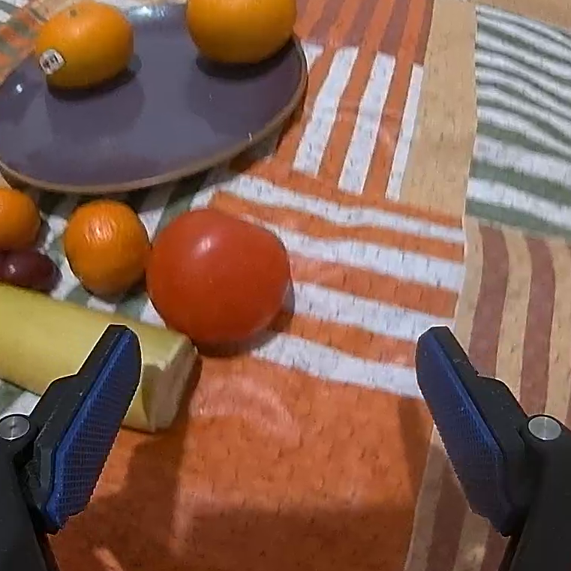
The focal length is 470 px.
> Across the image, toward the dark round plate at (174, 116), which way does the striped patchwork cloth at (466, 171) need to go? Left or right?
left
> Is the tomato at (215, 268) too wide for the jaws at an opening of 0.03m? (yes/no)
Yes
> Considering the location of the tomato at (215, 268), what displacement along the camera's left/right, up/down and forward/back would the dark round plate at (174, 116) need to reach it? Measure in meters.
right 0.037, down 0.074 and back 0.102
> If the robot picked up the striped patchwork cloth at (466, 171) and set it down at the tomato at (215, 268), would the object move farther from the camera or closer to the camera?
closer
